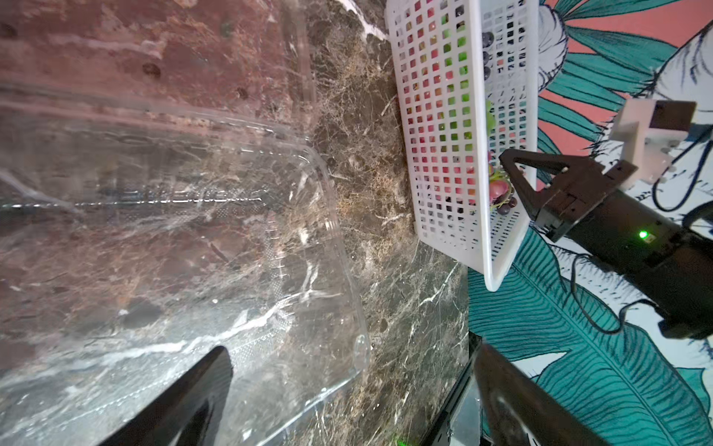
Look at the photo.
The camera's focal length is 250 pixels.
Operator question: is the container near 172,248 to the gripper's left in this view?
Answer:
Yes
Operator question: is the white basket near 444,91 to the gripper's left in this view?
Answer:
No
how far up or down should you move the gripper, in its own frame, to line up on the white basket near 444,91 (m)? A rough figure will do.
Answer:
Go 0.08 m up.
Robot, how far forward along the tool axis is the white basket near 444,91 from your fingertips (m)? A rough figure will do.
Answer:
Close to 0.20 m.
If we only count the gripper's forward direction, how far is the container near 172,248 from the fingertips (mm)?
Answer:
Around 62 mm to go.
